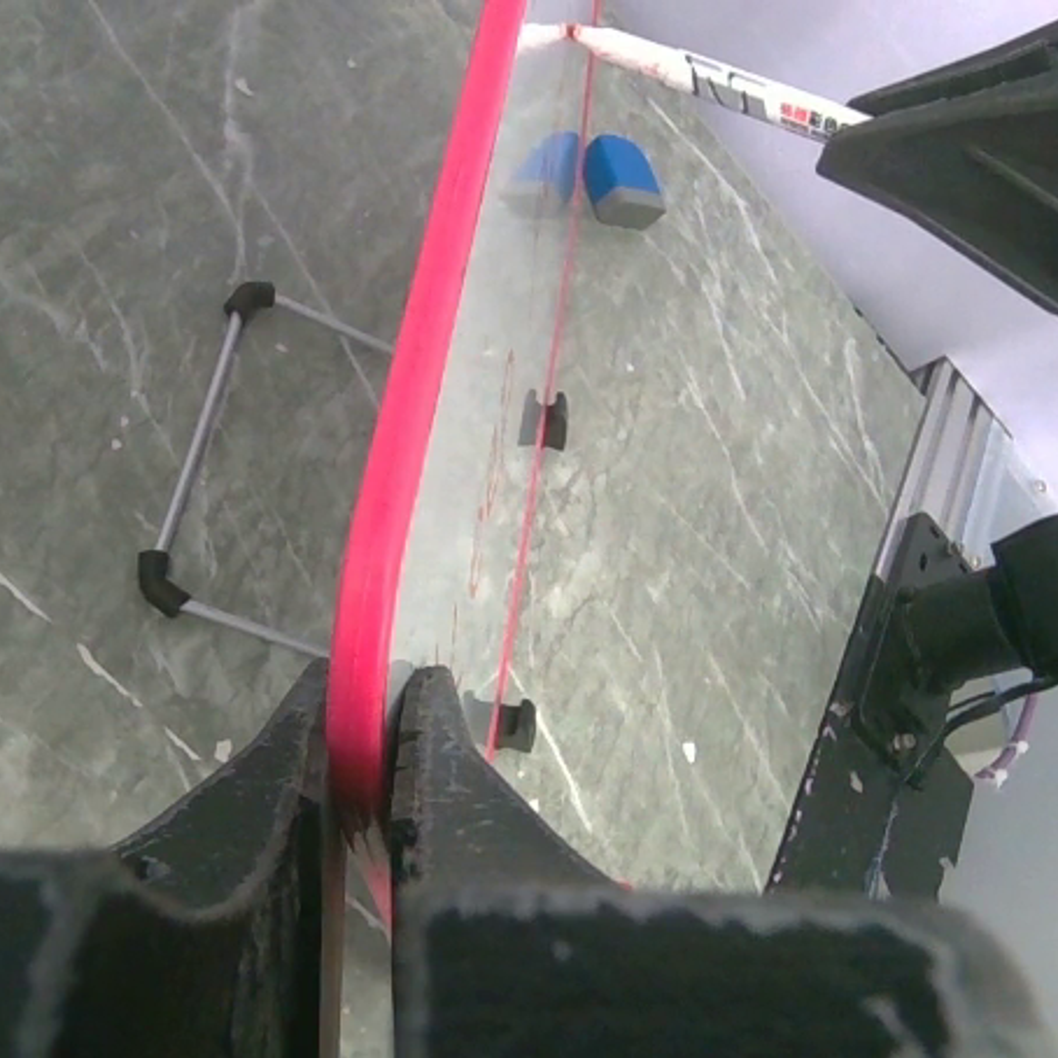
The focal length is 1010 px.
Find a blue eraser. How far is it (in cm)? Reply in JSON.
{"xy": [625, 196], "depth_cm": 58.5}
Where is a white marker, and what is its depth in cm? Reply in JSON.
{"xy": [688, 71], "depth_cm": 27.7}
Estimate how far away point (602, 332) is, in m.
0.560
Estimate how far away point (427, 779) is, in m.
0.097
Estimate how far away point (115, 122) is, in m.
0.416
